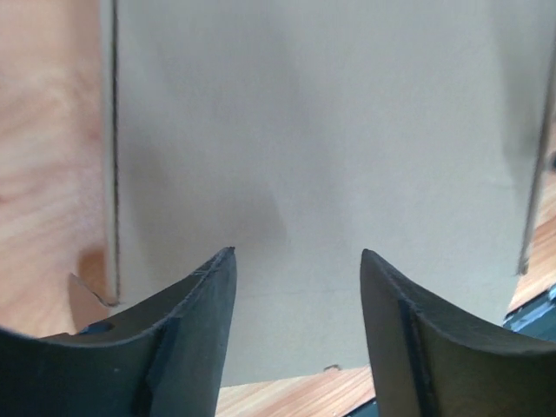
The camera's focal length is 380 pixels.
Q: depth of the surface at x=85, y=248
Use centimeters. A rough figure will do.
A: About 23cm.
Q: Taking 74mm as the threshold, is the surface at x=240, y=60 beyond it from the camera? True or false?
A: True
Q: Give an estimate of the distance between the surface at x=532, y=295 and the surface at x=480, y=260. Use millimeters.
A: About 166mm apart.
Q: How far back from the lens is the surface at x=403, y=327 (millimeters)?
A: 86mm.
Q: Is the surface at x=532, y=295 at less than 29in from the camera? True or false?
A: True
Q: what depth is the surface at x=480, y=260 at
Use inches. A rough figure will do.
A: The depth is 9in.
